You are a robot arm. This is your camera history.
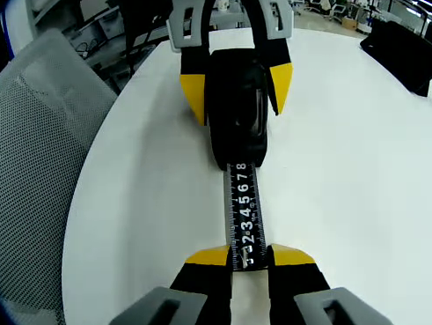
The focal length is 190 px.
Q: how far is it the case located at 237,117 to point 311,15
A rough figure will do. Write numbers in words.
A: Two hundred six inches
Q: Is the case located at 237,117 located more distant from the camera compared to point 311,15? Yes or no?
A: No
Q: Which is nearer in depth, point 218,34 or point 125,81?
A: Point 218,34
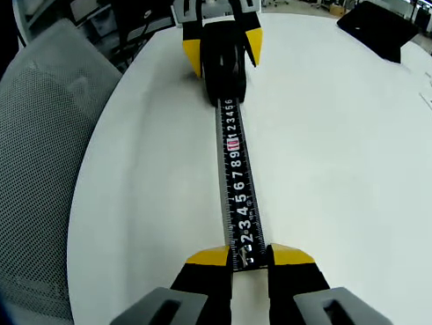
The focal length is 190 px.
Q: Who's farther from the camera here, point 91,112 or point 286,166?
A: Point 91,112
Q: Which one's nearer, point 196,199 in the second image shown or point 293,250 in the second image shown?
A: Point 293,250 in the second image shown
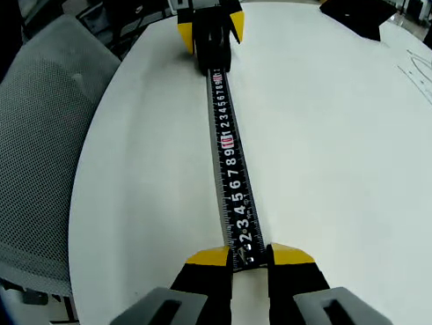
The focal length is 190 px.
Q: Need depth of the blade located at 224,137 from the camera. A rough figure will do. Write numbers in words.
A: Six inches
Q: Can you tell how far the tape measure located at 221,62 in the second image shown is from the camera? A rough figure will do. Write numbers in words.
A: Six inches
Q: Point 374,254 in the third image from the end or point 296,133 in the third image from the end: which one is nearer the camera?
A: Point 374,254 in the third image from the end
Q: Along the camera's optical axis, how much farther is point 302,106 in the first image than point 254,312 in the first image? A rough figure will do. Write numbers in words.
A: Four inches
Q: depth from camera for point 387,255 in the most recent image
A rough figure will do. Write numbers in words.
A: Four inches
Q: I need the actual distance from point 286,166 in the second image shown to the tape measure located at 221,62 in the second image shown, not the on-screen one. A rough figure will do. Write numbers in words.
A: Five inches
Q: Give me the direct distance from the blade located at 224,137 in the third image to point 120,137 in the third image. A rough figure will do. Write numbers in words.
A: Five inches
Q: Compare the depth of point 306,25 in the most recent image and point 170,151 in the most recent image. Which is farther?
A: Point 306,25 in the most recent image
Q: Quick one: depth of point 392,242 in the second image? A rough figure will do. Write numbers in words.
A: Four inches
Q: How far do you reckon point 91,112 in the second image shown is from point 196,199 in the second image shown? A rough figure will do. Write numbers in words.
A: Ten inches
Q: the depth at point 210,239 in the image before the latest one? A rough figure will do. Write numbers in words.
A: Five inches
